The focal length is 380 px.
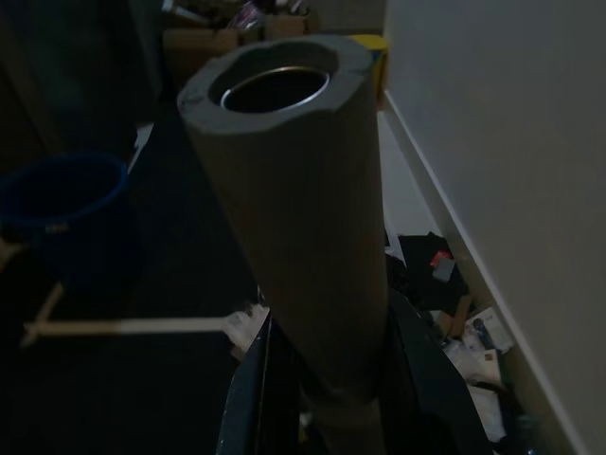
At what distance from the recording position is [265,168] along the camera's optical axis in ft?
0.199

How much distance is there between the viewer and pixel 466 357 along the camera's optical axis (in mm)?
713

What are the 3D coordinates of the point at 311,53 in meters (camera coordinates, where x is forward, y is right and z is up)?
(0.069, 0.001, 0.030)

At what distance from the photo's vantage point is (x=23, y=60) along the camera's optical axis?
34.14 inches

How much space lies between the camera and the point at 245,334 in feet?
2.643

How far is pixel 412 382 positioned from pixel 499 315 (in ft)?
2.816

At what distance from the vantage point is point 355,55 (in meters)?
0.066

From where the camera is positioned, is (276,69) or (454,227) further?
(454,227)

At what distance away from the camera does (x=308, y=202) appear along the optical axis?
0.063m

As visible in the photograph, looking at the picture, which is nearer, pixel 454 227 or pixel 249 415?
pixel 249 415

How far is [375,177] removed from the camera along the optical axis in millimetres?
67

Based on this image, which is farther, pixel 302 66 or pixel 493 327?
pixel 493 327

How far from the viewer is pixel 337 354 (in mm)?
75

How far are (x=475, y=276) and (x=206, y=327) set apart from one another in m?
0.641

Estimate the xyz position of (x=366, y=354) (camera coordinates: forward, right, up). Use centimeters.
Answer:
(7.8, 1.3, -2.7)

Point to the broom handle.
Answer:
(294, 219)

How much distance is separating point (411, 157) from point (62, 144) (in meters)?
1.078

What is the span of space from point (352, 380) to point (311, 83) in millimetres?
61
